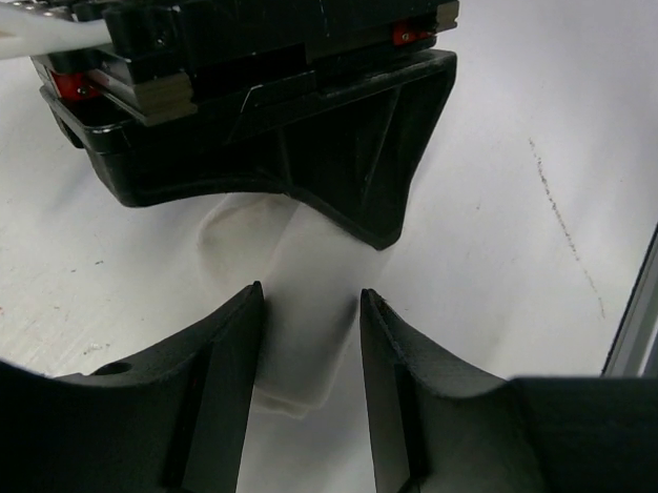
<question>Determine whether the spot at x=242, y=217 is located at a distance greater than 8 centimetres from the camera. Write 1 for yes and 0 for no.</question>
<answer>1</answer>
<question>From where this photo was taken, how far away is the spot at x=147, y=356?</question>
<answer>8.2 centimetres</answer>
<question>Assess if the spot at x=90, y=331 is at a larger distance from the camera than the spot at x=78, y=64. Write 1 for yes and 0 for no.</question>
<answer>1</answer>
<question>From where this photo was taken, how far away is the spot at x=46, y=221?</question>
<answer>16.9 centimetres</answer>
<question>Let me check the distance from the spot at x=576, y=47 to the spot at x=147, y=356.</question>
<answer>29.2 centimetres</answer>
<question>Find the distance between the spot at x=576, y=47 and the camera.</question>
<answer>25.1 centimetres</answer>
